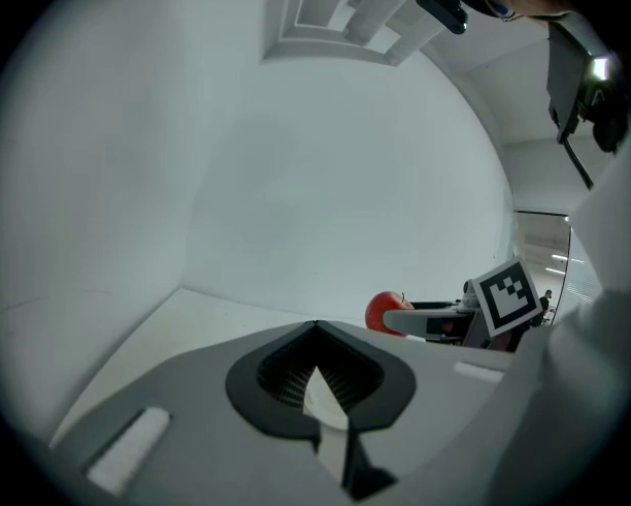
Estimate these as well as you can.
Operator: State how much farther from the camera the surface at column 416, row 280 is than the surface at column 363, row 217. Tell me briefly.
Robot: Estimated 12.4 cm.
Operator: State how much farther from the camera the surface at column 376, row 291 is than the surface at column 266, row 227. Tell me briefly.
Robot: Estimated 14.6 cm.
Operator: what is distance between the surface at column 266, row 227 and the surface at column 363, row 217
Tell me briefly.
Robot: Best guess: 31.9 cm.
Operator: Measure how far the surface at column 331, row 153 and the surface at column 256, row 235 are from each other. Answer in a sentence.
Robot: It comes to 35.1 cm.
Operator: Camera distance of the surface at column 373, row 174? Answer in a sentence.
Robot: I'd estimate 49.6 cm.
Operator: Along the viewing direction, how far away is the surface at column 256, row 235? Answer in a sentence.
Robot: It's about 43.2 cm away.
